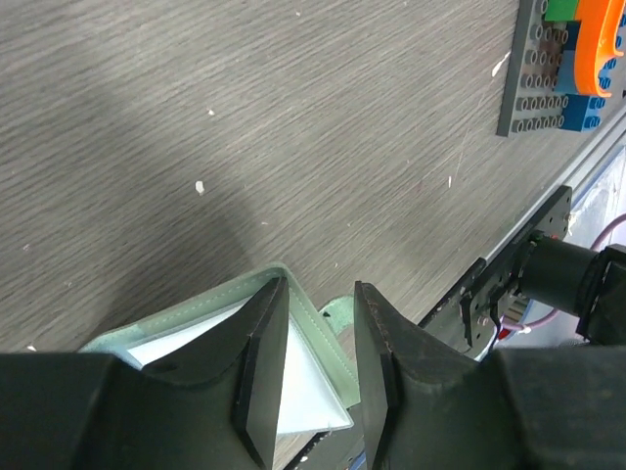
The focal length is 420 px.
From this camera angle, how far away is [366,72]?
20.9cm

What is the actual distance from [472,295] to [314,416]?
0.686ft

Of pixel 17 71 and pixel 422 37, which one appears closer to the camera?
pixel 17 71

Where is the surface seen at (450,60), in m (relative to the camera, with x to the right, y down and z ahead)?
(0.083, -0.105, 0.251)

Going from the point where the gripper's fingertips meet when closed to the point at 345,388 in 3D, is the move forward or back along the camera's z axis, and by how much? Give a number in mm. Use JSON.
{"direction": "forward", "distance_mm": 42}

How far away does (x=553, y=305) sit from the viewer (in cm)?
38.2

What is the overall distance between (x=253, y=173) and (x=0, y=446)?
0.523 feet

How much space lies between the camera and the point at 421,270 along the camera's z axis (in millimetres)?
303

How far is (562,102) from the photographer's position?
34.5cm

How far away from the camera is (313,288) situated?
0.232m

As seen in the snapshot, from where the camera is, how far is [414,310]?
313mm

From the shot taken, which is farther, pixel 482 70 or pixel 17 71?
pixel 482 70

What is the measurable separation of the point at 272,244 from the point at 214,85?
2.99 inches

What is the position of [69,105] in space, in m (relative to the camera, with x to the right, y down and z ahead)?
(-0.075, -0.040, 0.132)

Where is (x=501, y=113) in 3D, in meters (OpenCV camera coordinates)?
(0.140, -0.090, 0.308)

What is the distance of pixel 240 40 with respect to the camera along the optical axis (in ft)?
0.529

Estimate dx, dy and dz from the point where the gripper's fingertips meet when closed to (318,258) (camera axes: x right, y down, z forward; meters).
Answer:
(0.001, -0.006, 0.078)

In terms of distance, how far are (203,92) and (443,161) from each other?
6.90 inches

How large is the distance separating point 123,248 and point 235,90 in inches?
2.89

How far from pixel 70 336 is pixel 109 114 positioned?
80 mm

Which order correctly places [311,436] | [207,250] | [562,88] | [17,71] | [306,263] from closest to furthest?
[17,71]
[207,250]
[306,263]
[311,436]
[562,88]

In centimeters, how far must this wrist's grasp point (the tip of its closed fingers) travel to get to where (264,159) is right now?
6.7

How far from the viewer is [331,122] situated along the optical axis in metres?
0.204

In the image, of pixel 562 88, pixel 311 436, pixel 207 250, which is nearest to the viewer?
pixel 207 250

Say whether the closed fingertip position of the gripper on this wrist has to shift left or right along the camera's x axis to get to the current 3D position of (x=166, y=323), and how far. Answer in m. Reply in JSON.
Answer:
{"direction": "left", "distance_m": 0.057}

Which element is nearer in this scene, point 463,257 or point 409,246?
point 409,246

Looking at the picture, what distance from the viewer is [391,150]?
240mm
